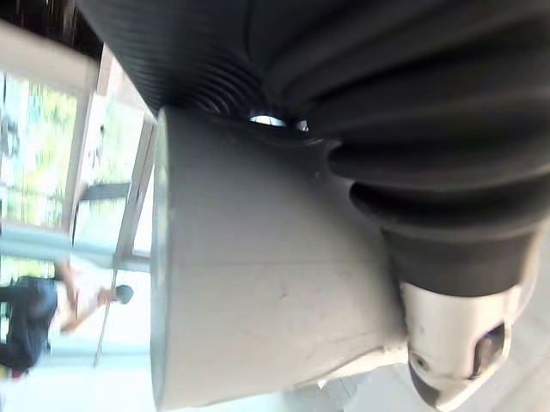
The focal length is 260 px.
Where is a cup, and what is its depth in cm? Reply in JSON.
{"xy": [258, 282], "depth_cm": 6.1}
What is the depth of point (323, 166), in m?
0.078
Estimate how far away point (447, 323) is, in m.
0.066
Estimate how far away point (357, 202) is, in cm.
6.6
